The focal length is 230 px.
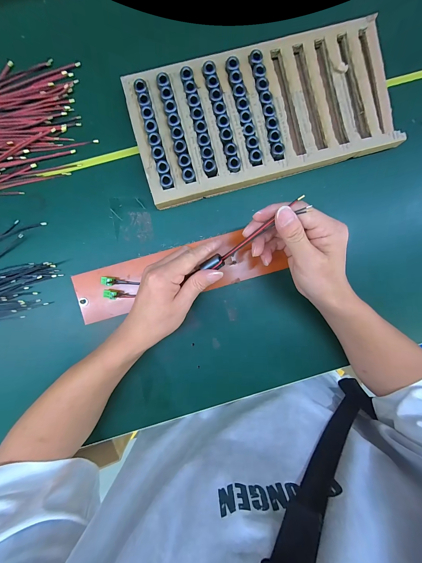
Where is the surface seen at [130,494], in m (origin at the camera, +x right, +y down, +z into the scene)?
(-0.082, 0.215, 0.232)

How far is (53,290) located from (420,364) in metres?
0.50

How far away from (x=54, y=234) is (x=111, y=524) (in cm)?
34.1

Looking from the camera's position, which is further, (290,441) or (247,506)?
(290,441)

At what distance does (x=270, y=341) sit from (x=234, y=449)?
0.15m

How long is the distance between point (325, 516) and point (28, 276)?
417 mm

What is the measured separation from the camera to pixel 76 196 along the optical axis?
333mm

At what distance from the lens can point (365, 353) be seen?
0.29 metres

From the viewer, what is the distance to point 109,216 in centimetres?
33.3

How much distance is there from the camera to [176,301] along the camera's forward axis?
263mm

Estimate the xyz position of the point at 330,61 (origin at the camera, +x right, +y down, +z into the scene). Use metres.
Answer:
(0.163, -0.300, 0.312)

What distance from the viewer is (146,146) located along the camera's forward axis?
30.6 centimetres

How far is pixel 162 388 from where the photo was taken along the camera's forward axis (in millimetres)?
345

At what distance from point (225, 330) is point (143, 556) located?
0.747ft

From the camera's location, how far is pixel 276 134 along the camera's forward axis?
305mm

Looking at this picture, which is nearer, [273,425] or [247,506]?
[247,506]

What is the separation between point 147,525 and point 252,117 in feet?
1.49

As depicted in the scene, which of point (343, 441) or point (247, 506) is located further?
point (343, 441)

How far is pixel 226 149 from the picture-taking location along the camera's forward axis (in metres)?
0.30

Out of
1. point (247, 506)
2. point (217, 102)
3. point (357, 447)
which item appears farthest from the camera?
point (217, 102)

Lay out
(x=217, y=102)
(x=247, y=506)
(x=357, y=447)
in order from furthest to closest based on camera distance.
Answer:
(x=217, y=102), (x=357, y=447), (x=247, y=506)

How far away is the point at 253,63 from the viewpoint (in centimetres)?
30.4

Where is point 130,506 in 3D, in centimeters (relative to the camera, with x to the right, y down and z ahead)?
(-7.8, 21.8, 22.2)
